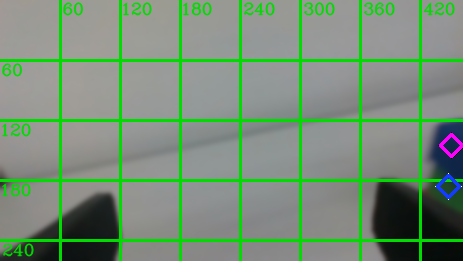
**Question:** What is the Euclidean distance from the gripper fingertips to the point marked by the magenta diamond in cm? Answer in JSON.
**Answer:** {"result_cm": 32.3}

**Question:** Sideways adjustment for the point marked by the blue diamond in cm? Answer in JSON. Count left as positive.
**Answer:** {"left_cm": -23.6}

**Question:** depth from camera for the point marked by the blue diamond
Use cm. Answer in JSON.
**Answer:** {"result_cm": 36.5}

